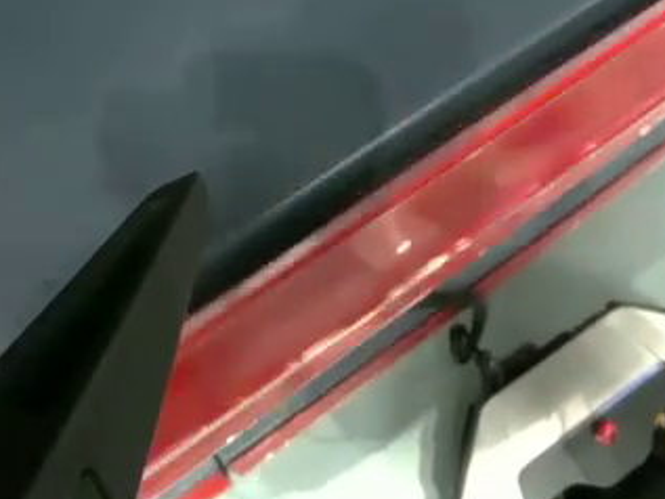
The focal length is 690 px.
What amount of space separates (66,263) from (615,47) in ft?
0.474

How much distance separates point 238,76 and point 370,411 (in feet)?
2.948

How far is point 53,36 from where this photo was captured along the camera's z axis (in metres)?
0.177

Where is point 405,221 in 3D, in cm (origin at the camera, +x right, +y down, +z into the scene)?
(1.9, -0.7, 17.3)

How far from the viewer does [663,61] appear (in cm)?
18.7

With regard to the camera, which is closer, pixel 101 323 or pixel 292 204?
pixel 101 323

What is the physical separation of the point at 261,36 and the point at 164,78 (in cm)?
2.6

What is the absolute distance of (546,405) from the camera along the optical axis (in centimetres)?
84.8

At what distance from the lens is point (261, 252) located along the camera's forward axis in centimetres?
16.6

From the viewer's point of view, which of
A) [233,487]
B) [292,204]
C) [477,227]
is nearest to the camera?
[292,204]

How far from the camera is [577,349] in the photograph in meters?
0.861

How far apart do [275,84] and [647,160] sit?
98.9 cm

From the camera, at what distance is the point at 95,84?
0.174 meters

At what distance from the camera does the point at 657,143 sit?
102.3cm

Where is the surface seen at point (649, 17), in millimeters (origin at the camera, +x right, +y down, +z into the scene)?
(84, -62, 172)

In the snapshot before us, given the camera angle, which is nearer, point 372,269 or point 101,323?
point 101,323

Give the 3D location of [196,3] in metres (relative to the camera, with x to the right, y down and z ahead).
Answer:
(-0.033, -0.062, 0.178)

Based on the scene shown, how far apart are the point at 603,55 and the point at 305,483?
93.1 cm

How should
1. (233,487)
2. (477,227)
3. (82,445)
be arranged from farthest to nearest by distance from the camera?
(233,487) > (477,227) > (82,445)

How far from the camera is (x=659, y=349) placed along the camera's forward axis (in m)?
0.871

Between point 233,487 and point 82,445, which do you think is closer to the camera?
point 82,445

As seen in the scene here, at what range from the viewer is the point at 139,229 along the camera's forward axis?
111 millimetres

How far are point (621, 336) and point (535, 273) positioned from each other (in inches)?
8.47
